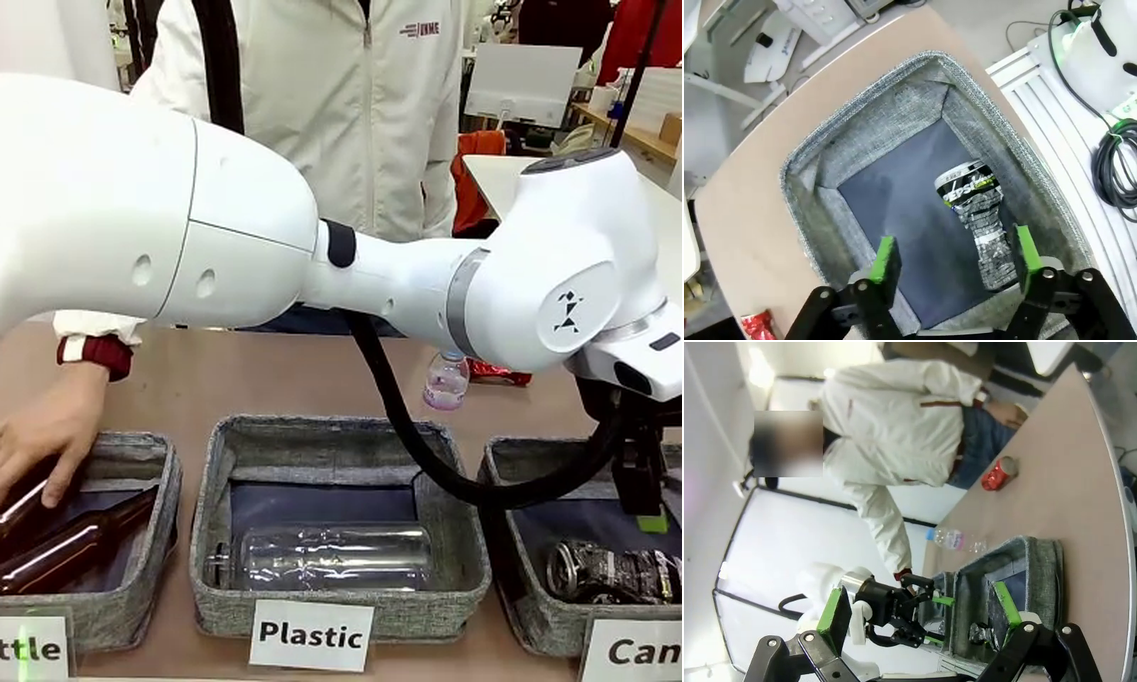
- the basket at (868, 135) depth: 29.5 cm
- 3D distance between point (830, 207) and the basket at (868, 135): 9.9 cm
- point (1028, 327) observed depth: 6.5 cm
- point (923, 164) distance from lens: 29.2 cm
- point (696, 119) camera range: 138.5 cm
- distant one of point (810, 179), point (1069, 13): point (1069, 13)
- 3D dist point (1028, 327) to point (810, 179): 27.6 cm
